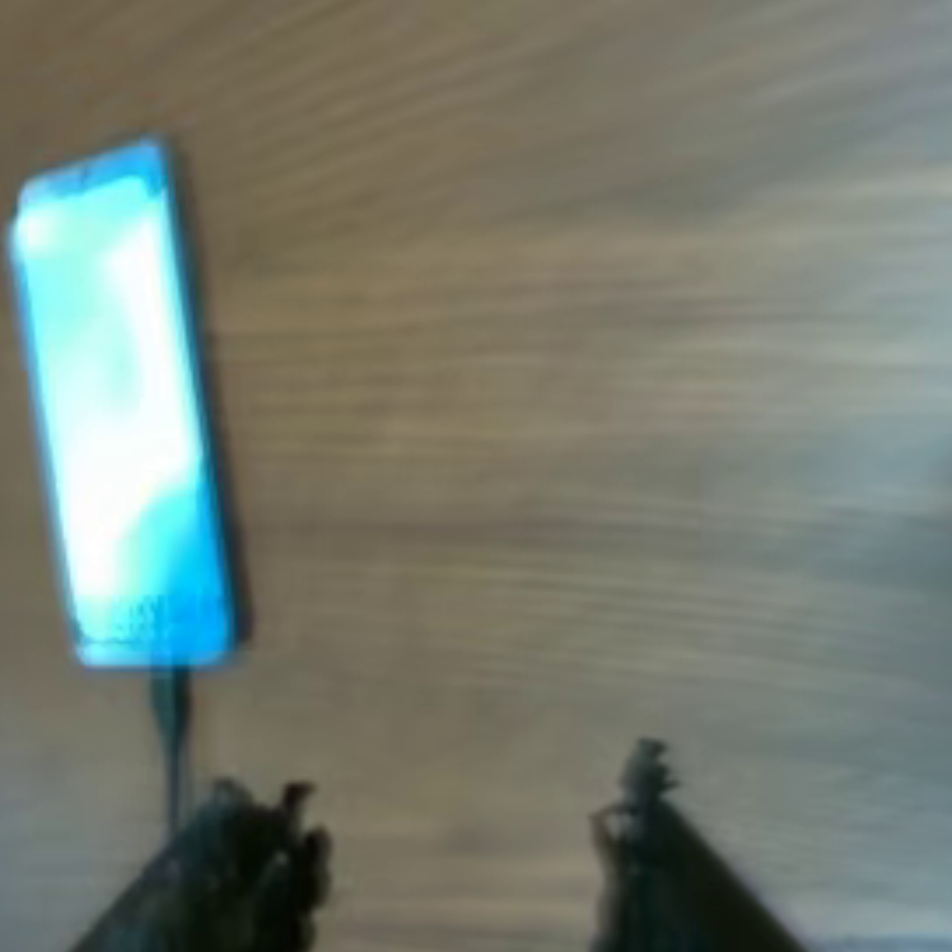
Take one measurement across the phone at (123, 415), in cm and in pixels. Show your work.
True size ≈ 16.5 cm
Edges: (83, 161), (163, 665)
Apparent size = sqrt((163 - 83)^2 + (665 - 161)^2) = 510 px
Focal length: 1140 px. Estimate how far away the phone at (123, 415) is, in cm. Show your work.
Distance = focal length * true size / apparent size = 1140 * 16.5 / 510 = 36.9 cm
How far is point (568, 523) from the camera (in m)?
0.292
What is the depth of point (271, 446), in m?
0.341
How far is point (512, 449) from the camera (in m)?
0.299
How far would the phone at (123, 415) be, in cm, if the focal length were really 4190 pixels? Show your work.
Distance = focal length * true size / apparent size = 4190 * 16.5 / 510 = 135.6 cm
